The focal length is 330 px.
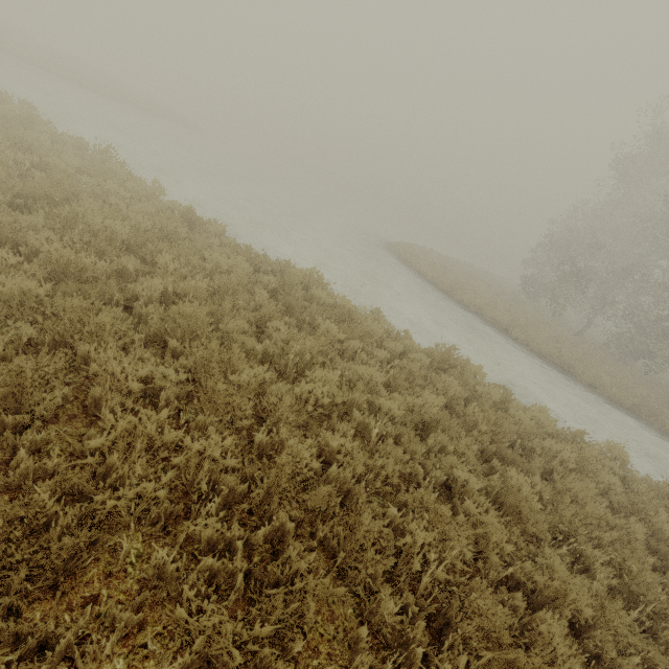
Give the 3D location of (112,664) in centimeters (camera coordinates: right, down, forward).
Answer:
(-143, 212, 215)

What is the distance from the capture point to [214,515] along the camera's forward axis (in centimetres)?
296

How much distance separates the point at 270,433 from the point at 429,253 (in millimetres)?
27863

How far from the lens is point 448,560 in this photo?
3.37 m

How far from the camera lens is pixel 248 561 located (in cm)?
299

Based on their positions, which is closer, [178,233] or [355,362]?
[355,362]

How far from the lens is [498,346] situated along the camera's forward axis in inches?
567

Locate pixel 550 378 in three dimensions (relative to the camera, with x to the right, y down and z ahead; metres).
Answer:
(8.78, 1.81, 13.60)

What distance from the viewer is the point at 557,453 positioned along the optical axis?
7211mm

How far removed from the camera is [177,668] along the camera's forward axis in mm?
2111

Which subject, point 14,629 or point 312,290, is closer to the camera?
point 14,629

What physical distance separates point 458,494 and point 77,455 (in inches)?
177

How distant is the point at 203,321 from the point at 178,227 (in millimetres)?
3620

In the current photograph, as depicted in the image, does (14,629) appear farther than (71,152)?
No

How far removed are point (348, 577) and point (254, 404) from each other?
7.24ft

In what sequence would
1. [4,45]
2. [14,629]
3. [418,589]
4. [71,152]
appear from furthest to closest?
[4,45] → [71,152] → [418,589] → [14,629]

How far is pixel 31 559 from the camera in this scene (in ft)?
7.14

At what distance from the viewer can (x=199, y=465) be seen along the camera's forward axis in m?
3.52

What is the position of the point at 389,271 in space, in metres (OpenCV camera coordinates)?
(2.95, -3.40, 18.00)

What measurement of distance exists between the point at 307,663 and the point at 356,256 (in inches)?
654

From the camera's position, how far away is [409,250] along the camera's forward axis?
78.3 ft

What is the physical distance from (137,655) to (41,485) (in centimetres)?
138

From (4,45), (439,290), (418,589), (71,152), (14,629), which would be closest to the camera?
(14,629)
